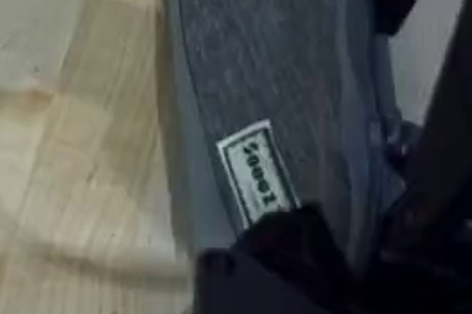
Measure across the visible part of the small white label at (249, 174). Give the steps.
Real span ~ 1.9 cm
Opposite edges: (228, 182), (282, 163)
Span in the image = sqrt((282 - 228)**2 + (182 - 163)**2) = 57 px
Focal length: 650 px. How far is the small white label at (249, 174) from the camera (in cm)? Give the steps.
Depth = focal length * real span / span in the image = 650 * 1.9 / 57 = 21.7 cm
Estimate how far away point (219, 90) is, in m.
0.235
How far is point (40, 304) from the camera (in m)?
0.231
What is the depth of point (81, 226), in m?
0.248
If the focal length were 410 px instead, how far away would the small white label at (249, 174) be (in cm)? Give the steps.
Depth = focal length * real span / span in the image = 410 * 1.9 / 57 = 13.7 cm
